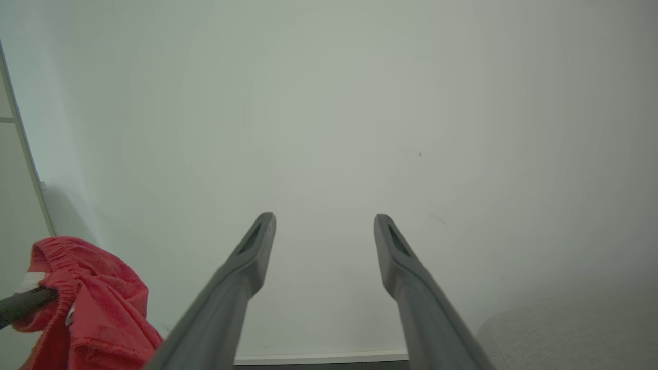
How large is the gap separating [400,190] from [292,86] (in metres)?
0.365

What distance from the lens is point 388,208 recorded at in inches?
24.70

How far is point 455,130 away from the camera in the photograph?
0.558m

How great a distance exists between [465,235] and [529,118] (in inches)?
11.37

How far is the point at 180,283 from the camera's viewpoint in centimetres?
80.0

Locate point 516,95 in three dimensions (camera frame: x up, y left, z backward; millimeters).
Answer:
(233, -400, -517)

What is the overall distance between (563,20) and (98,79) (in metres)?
1.152

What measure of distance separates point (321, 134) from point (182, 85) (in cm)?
39.6

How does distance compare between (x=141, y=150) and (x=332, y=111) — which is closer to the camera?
(x=332, y=111)

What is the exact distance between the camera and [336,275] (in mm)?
695

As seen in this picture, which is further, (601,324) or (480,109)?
(480,109)

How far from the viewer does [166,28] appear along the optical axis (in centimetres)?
62.2

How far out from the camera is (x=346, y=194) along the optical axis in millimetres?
639

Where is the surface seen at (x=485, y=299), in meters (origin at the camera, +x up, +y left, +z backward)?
(-0.244, -0.405, -0.637)

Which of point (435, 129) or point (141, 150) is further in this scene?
point (141, 150)

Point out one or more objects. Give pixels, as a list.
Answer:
- clothing (87,309)

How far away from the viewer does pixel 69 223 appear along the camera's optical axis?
0.837 m

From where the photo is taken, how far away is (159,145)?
70.4 cm
